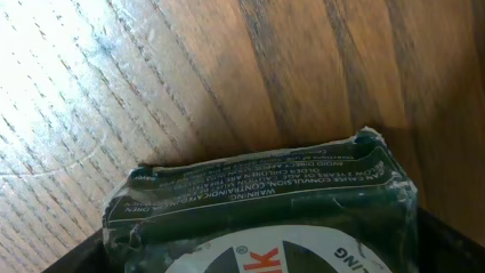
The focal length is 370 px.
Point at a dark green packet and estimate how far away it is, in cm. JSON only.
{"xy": [272, 233], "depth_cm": 7.0}
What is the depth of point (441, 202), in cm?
9.9
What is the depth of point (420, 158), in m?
0.094
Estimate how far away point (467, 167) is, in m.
0.095
